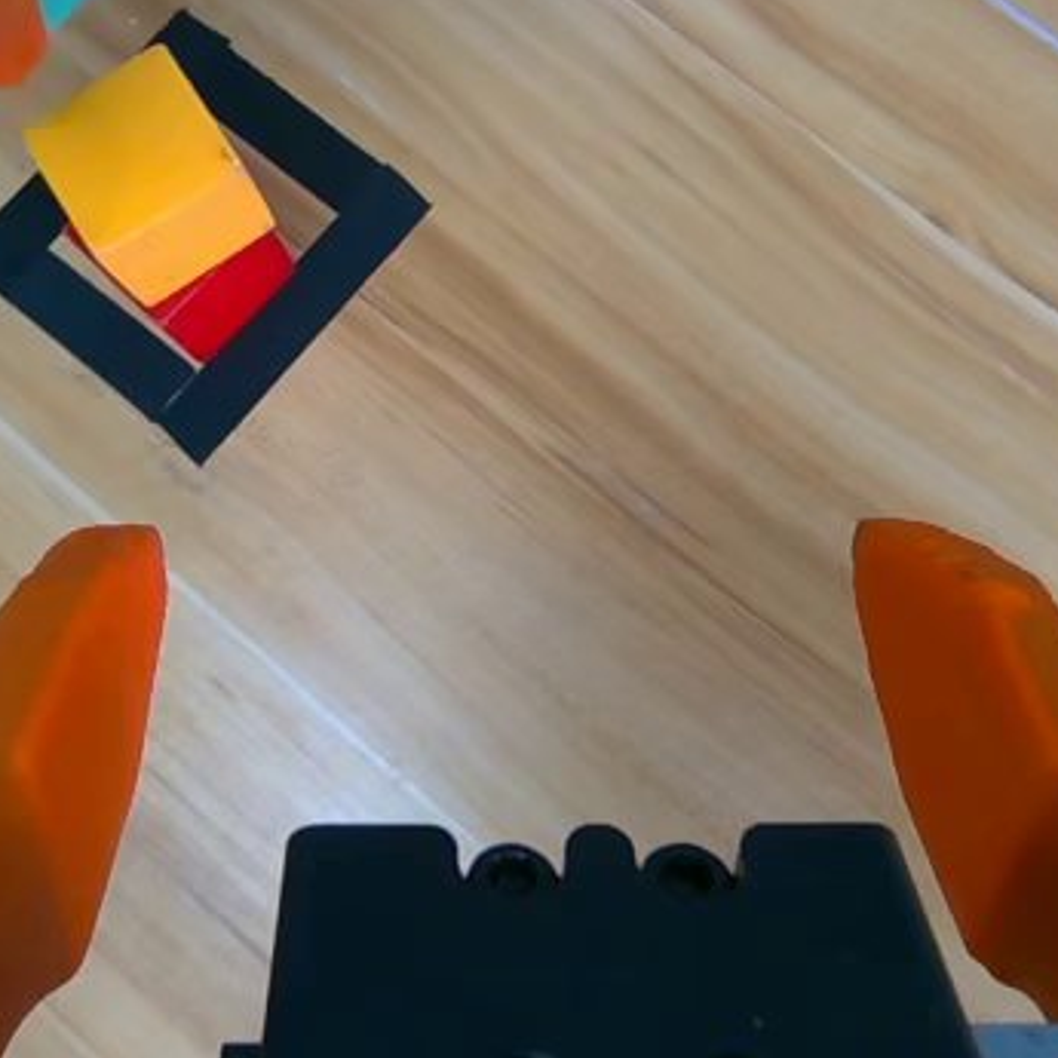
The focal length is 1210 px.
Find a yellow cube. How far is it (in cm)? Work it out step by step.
Pixel: (139, 164)
Endpoints: (89, 87), (206, 271)
Size in the image = √((206 − 89)² + (271 − 87)²) = 218 px
Actual size ≈ 5.0 cm
Depth = focal length × actual size / size in the image = 1210 × 5.0 / 218 = 27.8 cm
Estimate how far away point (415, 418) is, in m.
0.345
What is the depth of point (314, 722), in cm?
33.3
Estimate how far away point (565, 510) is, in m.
0.338
